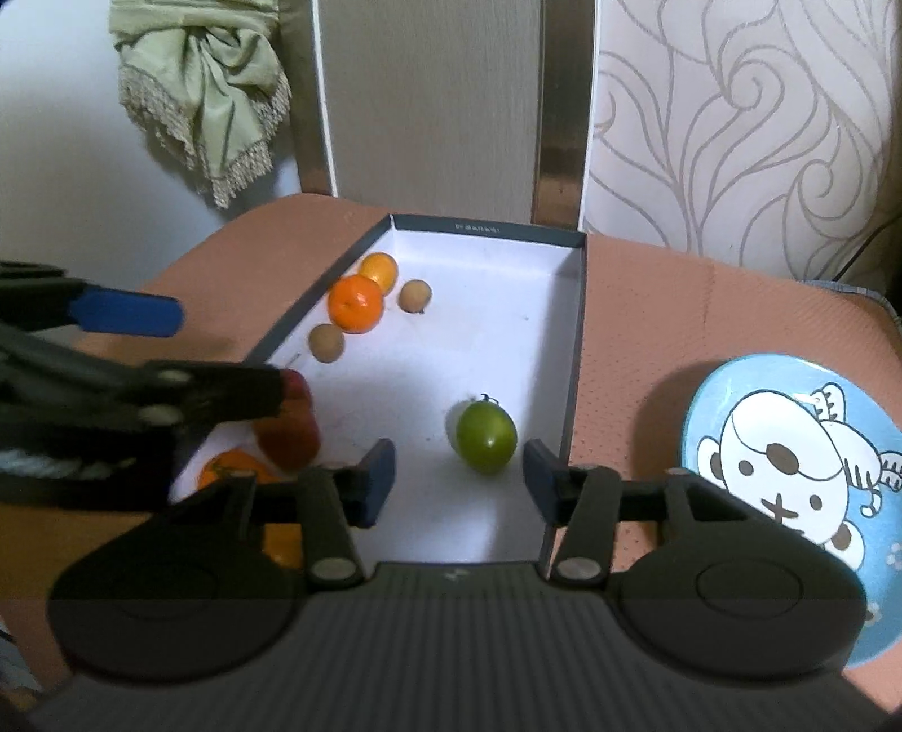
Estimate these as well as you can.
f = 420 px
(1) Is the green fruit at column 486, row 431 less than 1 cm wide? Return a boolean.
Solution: False
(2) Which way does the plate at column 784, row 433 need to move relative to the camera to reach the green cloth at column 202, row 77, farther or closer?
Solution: Farther.
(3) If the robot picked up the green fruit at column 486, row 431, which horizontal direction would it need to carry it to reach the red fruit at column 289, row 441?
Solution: Left.
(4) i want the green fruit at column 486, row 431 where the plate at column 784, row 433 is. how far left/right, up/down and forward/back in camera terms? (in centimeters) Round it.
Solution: Right: 19 cm, then down: 2 cm, then forward: 1 cm.
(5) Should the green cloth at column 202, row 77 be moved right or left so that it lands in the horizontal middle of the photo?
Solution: Right.
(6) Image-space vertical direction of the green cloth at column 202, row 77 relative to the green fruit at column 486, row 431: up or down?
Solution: Up.
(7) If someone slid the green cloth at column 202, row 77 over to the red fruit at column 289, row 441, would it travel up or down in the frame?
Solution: Down.
